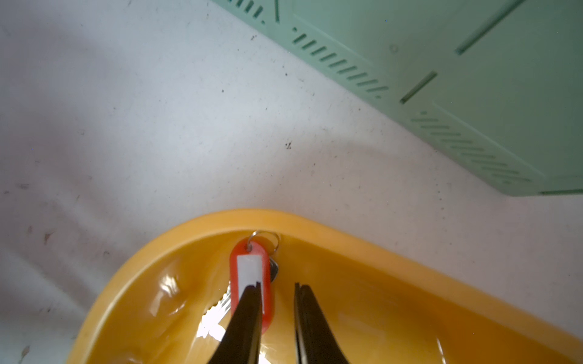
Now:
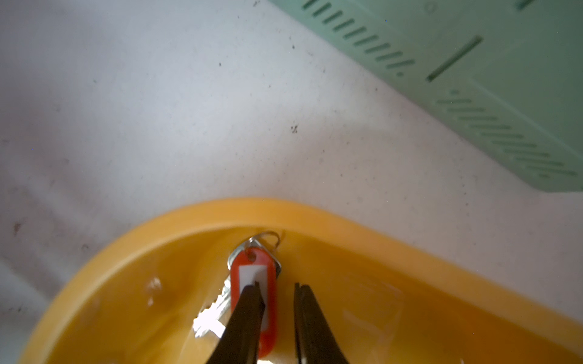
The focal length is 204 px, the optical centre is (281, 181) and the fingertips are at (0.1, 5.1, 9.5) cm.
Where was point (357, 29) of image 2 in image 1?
[339, 61]
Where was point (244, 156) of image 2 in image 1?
[245, 170]
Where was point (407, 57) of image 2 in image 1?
[382, 84]
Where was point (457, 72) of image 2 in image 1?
[423, 97]
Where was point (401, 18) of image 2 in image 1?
[373, 55]
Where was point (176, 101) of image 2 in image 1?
[184, 124]
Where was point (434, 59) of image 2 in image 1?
[403, 87]
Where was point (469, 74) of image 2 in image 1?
[432, 99]
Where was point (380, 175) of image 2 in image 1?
[364, 184]
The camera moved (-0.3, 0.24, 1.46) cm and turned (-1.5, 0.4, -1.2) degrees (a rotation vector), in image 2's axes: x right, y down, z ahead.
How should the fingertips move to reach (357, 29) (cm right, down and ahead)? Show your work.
Same point in image 1: (339, 61)
Lens distortion: small
Without the rotation = (339, 61) rotated by (1.5, -0.4, 1.2) degrees = (341, 55)
Shift in y = 55 - 29 = 26 px
Pixels from centre = 55 - 181 = -126 px
Depth = (focal length · move down - pixels from centre · move ahead) / shift = (204 · 0.24 - (-126) · 1.46) / 26 = (48.96 - (-183.96)) / 26 = 232.92 / 26 = 9.0 cm
Right of the camera ≈ 3.3 cm
Down from the camera ≈ -6.2 cm
Offset = (right, down, depth) - fingertips = (3.3, -6.2, 9.0) - (0.1, 5.1, 9.5) = (3.2, -11.3, -0.5) cm
Would the fingertips close on that exact spot? no
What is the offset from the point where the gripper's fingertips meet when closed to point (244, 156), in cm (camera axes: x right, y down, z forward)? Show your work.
Same point in image 1: (245, 170)
Lens distortion: small
Without the rotation = (245, 170) rotated by (1.5, -0.4, 1.2) degrees = (244, 164)
Shift in y = 164 - 156 = 8 px, too small to triangulate
Depth by eye ≈ 10.5 cm
Right of the camera = (x - centre x) · depth / focal length = (244 - 281) · 10.5 / 204 = -1.9 cm
Down from the camera = (y - centre y) · depth / focal length = (156 - 181) · 10.5 / 204 = -1.3 cm
Offset = (right, down, depth) - fingertips = (-1.9, -1.3, 10.5) - (0.1, 5.1, 9.5) = (-2.0, -6.4, 1.0) cm
Would the fingertips close on that exact spot? no
